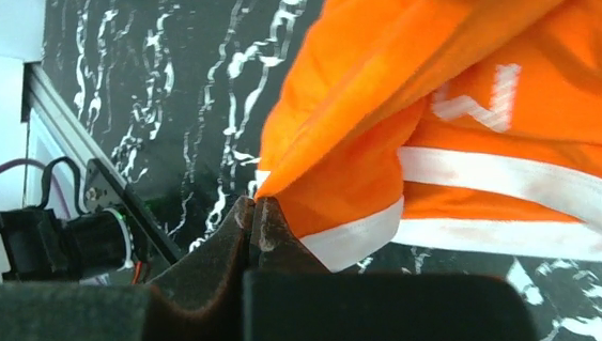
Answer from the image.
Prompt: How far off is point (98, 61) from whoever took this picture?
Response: ~46.8cm

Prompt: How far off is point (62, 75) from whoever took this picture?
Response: ~54.1cm

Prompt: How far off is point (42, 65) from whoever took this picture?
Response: ~57.8cm

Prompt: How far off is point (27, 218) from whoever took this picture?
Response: ~39.0cm

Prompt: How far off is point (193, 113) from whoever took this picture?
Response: ~36.9cm

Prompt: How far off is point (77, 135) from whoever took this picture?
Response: ~53.6cm

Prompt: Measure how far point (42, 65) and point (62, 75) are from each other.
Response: ~6.4cm

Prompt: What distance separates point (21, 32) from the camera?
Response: ~56.7cm

